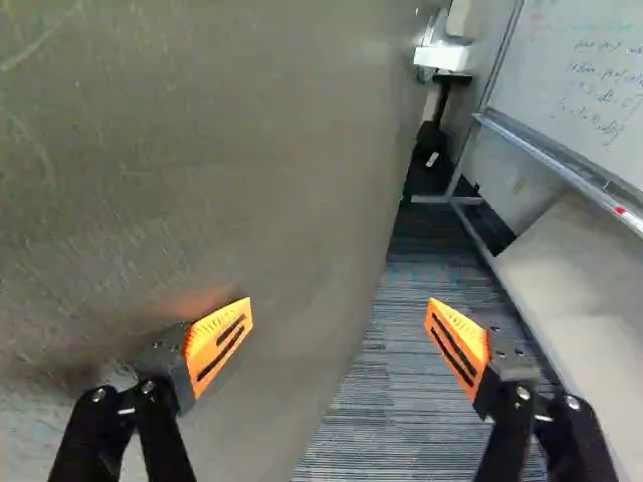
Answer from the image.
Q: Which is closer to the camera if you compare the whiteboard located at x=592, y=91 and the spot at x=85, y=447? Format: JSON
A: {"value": "spot at x=85, y=447"}
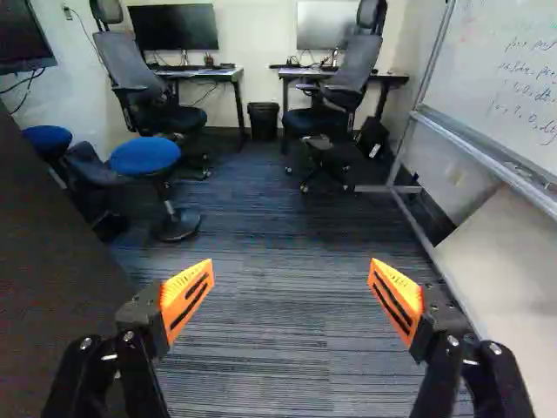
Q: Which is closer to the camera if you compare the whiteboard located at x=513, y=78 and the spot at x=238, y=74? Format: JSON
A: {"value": "whiteboard located at x=513, y=78"}
